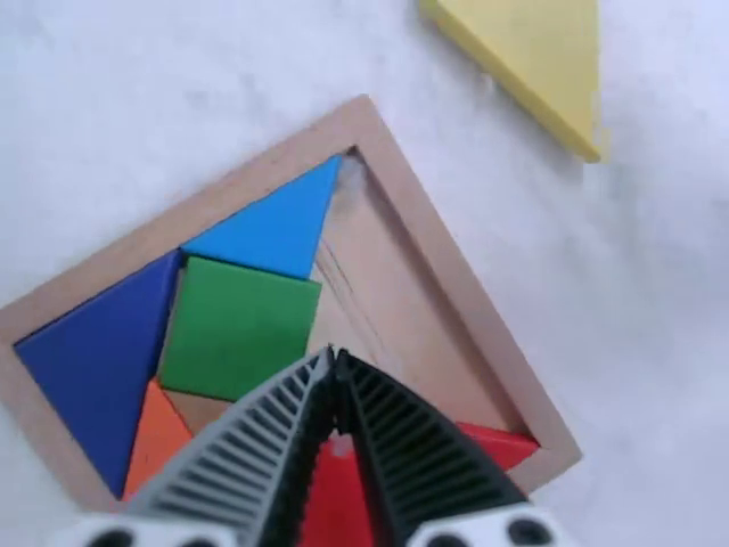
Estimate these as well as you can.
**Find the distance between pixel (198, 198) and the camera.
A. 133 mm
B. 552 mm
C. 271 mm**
A. 133 mm

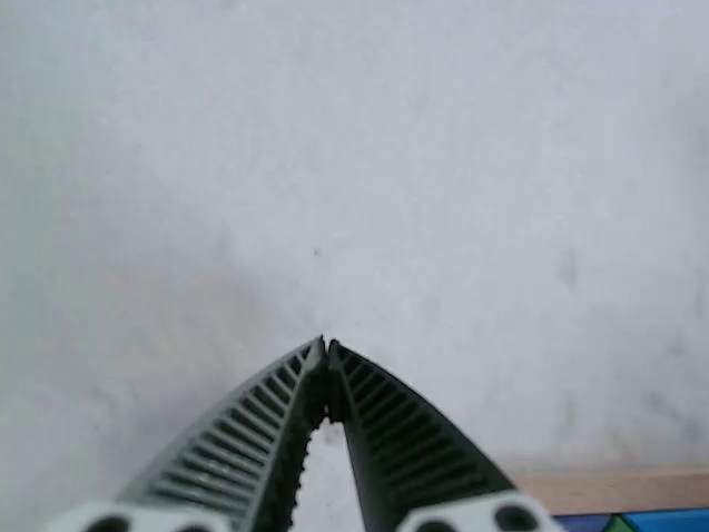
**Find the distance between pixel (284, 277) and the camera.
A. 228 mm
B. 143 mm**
B. 143 mm

